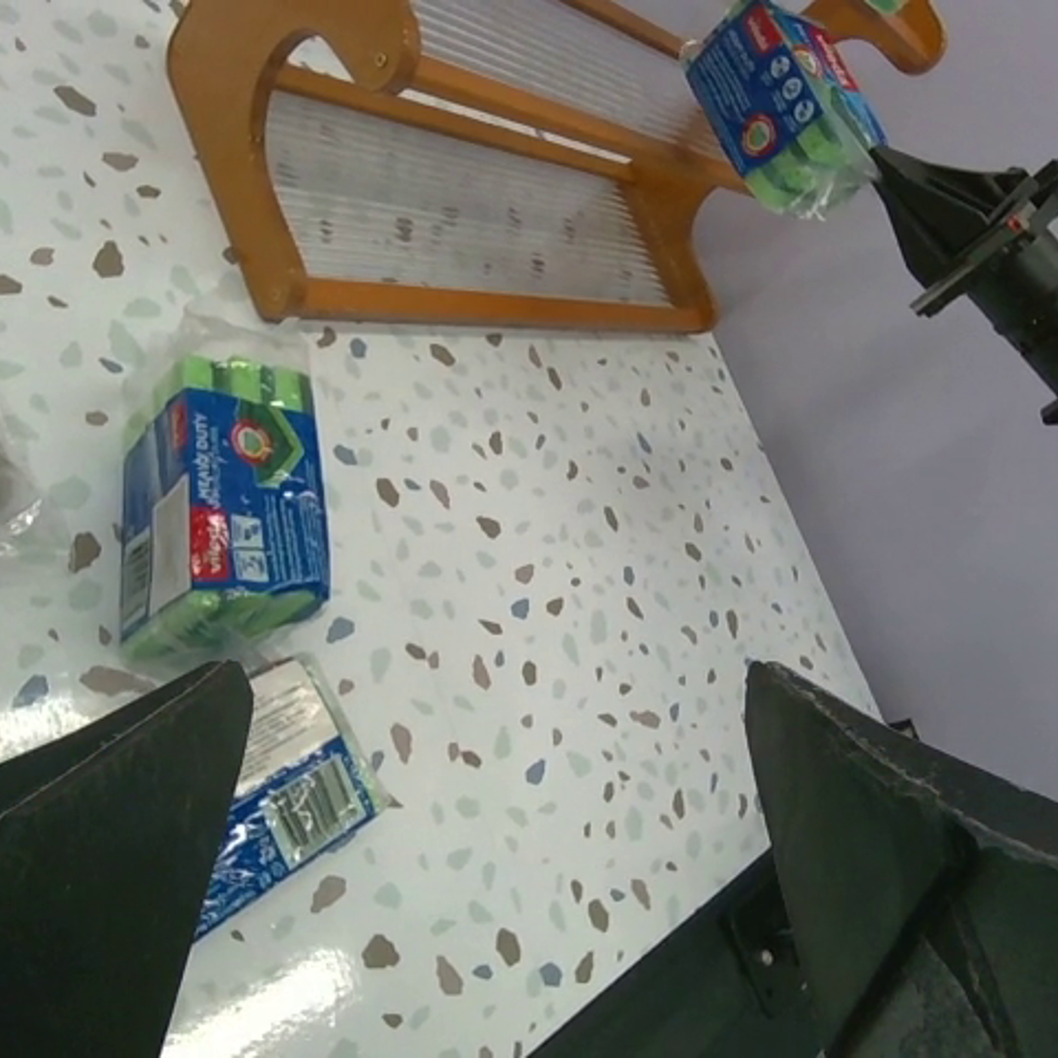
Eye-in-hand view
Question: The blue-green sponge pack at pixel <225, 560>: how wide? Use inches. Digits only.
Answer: 3.6

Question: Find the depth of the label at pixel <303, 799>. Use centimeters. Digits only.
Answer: 32.9

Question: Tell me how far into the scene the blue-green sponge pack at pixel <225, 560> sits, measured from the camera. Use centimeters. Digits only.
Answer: 33.3

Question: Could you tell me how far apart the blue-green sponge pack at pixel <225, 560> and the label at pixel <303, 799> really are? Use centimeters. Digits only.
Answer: 9.6

